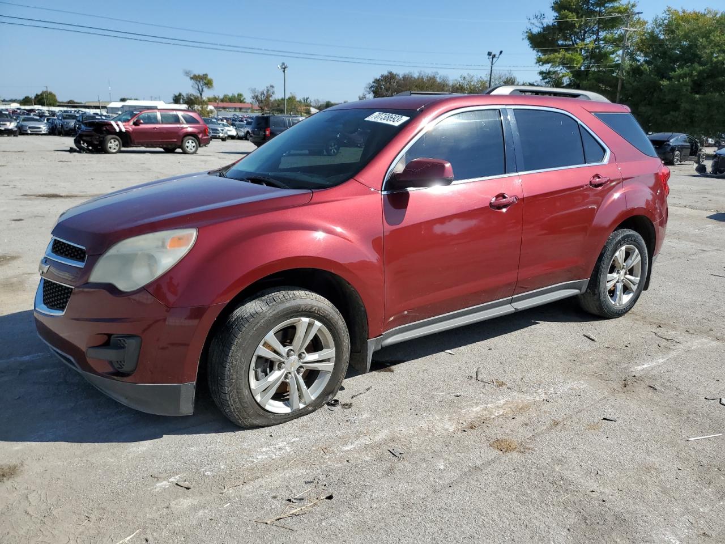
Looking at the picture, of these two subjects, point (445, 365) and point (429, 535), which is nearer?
point (429, 535)

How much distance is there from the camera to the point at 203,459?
9.39ft

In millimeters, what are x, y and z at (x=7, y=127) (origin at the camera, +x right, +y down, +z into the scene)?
(-23697, -9649, 38625)

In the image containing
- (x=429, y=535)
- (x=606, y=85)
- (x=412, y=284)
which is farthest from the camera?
(x=606, y=85)

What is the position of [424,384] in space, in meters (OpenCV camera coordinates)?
(0.40, 0.73, 3.74)

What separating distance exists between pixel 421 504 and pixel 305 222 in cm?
150

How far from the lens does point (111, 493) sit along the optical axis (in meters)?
2.58

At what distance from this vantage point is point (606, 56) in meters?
50.5

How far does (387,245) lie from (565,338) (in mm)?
2044

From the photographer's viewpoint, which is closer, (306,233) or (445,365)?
(306,233)

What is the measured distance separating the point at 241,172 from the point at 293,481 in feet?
7.22

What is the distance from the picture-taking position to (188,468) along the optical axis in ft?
9.16

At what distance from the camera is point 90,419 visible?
3.19 meters

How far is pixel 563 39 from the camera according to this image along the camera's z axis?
52812mm

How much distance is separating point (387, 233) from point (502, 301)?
121 cm

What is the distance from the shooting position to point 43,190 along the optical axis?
39.6 ft

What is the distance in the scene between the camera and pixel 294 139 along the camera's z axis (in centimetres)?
421

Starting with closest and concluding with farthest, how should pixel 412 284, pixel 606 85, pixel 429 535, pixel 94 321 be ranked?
pixel 429 535 → pixel 94 321 → pixel 412 284 → pixel 606 85

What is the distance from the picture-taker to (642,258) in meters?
5.04

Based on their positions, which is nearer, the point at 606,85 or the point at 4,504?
the point at 4,504

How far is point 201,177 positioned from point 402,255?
1602 mm

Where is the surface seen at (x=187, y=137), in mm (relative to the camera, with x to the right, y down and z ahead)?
(-7658, -5871, 25391)

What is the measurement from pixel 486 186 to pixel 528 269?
736mm
